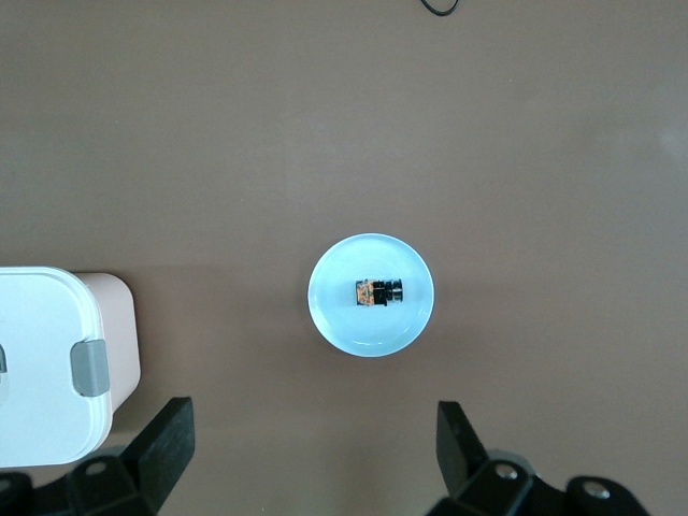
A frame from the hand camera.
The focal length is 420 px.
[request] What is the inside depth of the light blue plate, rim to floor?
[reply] 0.6 in
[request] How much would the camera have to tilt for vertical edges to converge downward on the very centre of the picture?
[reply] 6 degrees
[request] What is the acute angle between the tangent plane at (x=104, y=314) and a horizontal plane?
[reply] 74 degrees
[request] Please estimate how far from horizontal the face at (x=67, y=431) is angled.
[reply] 2 degrees
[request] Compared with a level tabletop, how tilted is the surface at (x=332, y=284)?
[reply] 4 degrees
